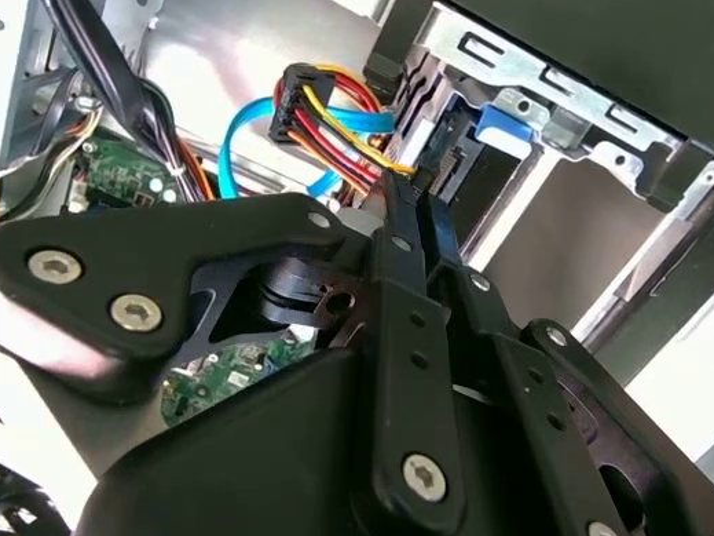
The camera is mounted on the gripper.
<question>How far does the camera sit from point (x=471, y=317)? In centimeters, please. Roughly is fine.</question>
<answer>11</answer>
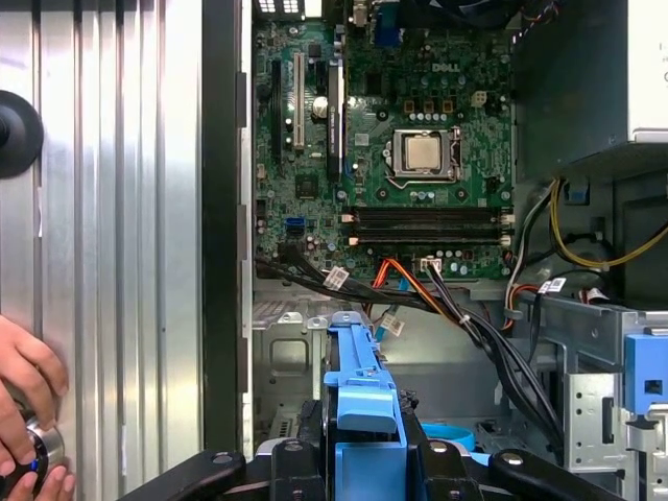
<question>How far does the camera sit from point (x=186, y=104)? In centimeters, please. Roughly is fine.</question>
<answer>40</answer>
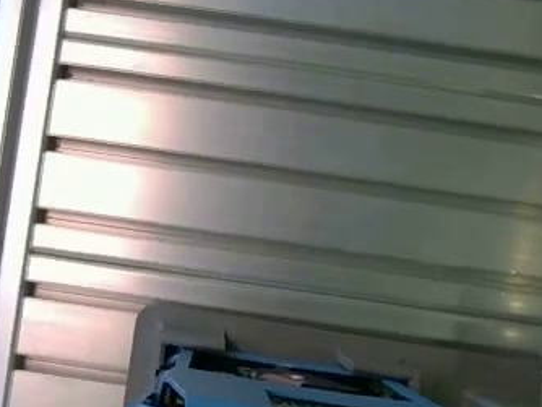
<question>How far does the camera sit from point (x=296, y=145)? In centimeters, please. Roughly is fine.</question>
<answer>35</answer>
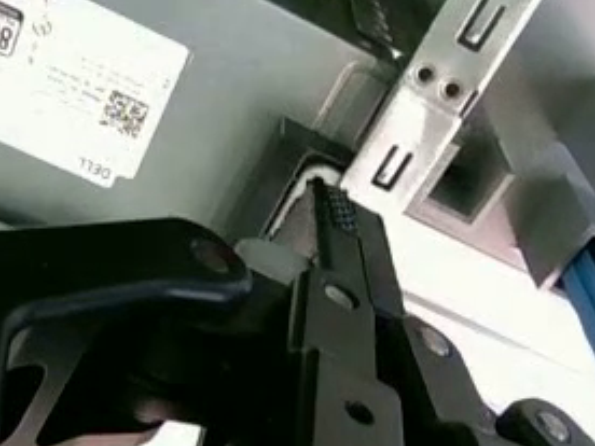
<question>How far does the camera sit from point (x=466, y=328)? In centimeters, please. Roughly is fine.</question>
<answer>43</answer>
